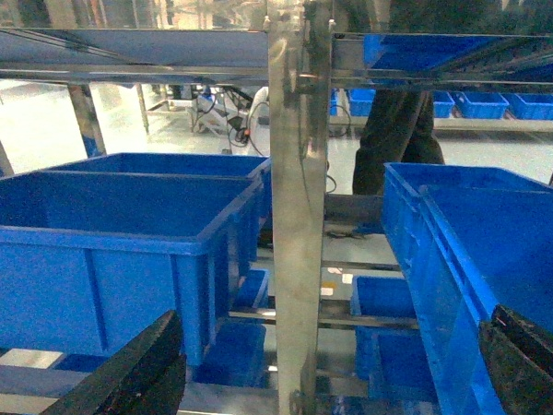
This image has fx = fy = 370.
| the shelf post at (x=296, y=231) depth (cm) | 27.5 |
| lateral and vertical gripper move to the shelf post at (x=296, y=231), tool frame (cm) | left: 1.2, then down: 7.0 |
